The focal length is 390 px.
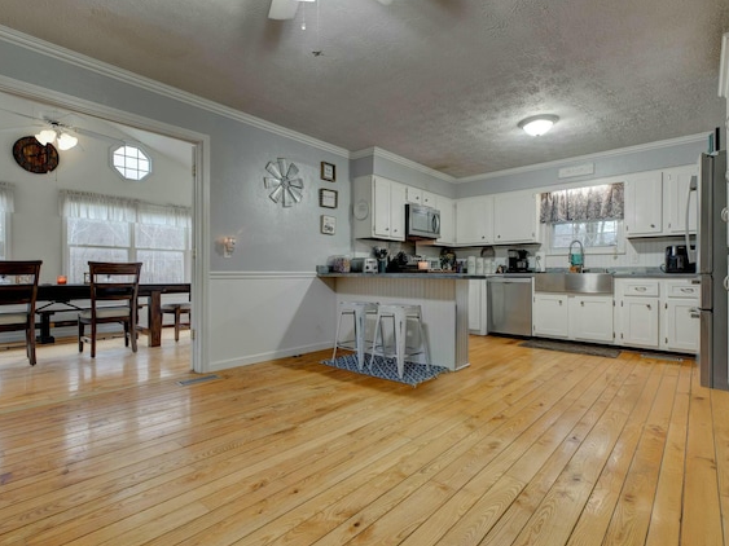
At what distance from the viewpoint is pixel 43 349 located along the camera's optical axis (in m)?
4.32

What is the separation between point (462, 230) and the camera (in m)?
6.33

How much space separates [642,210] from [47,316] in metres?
7.38

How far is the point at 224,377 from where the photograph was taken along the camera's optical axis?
3.30 meters

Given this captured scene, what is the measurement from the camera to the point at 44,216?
510 centimetres

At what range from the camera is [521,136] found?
4.43 m

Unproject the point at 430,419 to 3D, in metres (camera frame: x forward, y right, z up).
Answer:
(2.41, 0.40, -0.90)

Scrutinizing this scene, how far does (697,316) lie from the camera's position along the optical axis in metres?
4.04

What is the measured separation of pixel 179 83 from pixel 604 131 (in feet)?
13.9

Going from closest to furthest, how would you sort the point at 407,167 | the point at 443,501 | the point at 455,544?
the point at 455,544, the point at 443,501, the point at 407,167

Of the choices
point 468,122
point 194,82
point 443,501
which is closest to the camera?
point 443,501

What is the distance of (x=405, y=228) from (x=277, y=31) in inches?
126

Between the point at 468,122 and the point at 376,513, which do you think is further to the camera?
the point at 468,122

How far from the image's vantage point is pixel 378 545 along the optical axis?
130 cm

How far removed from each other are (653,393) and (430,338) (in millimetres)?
1717

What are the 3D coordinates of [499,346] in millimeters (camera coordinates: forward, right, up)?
(4822, 1634, -893)

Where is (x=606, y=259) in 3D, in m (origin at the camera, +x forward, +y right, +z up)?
(5.31, 3.20, 0.18)

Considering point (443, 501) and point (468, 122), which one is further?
point (468, 122)

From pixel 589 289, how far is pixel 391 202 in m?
2.60

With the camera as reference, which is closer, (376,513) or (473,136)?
(376,513)

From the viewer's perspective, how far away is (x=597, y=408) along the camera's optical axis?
8.81 feet

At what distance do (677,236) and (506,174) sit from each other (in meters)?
2.21

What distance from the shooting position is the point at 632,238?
5.07 m
